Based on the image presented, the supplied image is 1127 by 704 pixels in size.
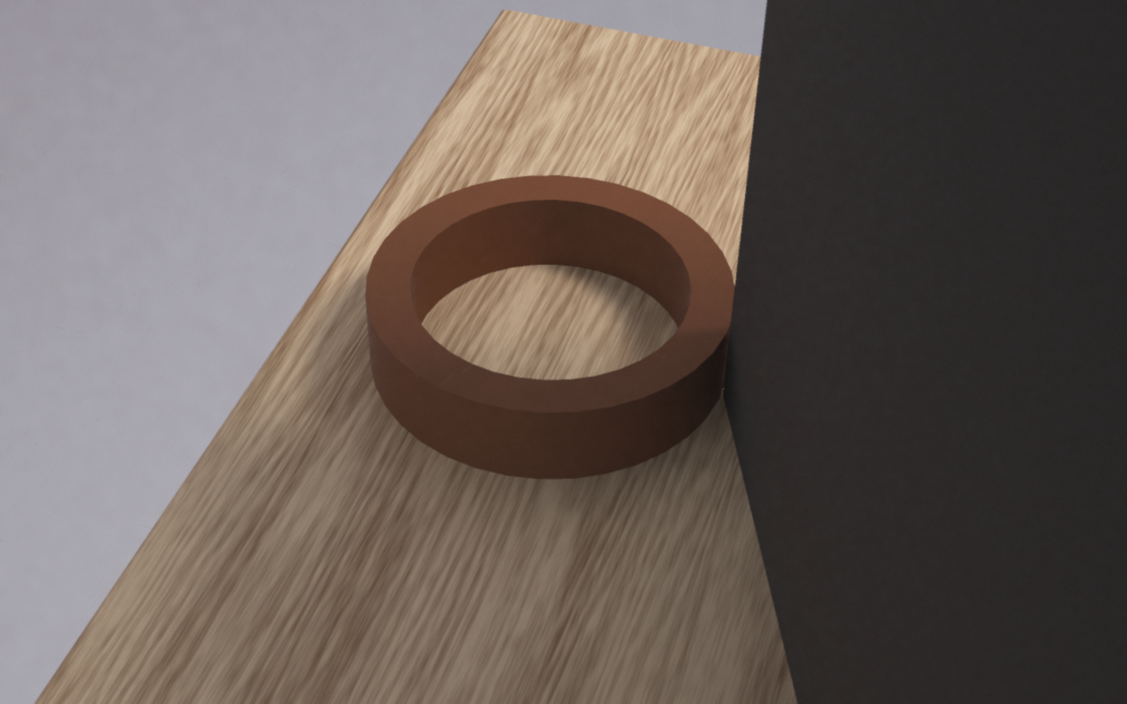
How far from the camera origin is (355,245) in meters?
0.51

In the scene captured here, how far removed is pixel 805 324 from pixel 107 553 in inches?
48.14

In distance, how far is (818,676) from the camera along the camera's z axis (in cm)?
36.6

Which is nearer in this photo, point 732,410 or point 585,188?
point 732,410

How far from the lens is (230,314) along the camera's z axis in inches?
67.86

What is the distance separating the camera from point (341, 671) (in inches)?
15.48

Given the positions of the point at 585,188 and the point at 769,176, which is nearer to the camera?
the point at 769,176

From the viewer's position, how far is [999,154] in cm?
23.8

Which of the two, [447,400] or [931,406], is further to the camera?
[447,400]

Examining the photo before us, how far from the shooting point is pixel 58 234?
181.5 centimetres

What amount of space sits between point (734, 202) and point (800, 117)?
0.17m

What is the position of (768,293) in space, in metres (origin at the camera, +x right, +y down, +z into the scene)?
(0.048, -0.014, 0.398)

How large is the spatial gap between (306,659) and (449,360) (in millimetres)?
86

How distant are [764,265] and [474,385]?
0.08 m

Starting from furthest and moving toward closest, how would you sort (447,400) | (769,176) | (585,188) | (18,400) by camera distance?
(18,400) > (585,188) > (447,400) > (769,176)

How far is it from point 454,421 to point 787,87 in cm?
12.6

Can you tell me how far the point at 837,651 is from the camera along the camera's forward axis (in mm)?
348

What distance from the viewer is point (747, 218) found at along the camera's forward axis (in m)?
0.42

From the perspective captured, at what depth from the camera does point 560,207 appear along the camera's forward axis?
19.31 inches

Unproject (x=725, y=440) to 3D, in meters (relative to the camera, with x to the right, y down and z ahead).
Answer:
(0.043, 0.023, 0.452)

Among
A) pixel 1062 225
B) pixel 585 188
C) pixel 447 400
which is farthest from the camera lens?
pixel 585 188

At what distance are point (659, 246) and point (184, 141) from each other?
1.55m

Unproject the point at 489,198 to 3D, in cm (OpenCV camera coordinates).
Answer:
(-2.1, -4.4, 48.9)
